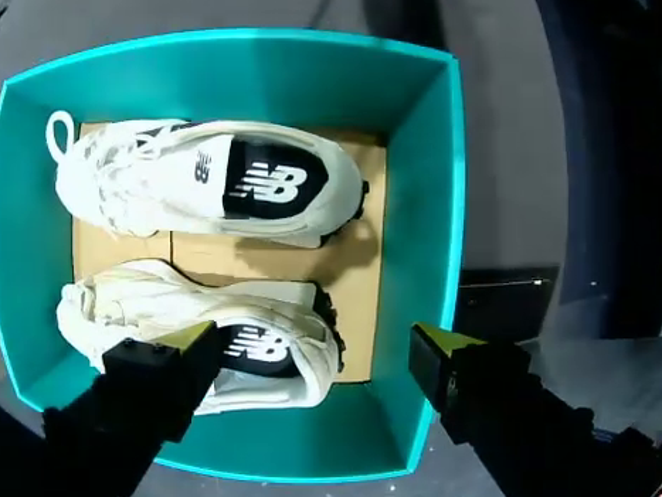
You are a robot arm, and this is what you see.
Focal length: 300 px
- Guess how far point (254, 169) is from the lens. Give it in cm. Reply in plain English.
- Seen from the camera, point (254, 169) lies at a depth of 22.6 cm.
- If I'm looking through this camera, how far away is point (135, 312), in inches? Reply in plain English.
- The camera sees point (135, 312) at a depth of 7.9 in.
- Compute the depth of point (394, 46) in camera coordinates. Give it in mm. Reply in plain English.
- Point (394, 46) has a depth from the camera of 141 mm.
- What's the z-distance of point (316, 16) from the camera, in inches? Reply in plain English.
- The camera is separated from point (316, 16) by 10.4 in.
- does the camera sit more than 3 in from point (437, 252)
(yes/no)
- Yes.
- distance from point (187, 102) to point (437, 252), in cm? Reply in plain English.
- The distance separating point (187, 102) and point (437, 252) is roughly 23.0 cm.
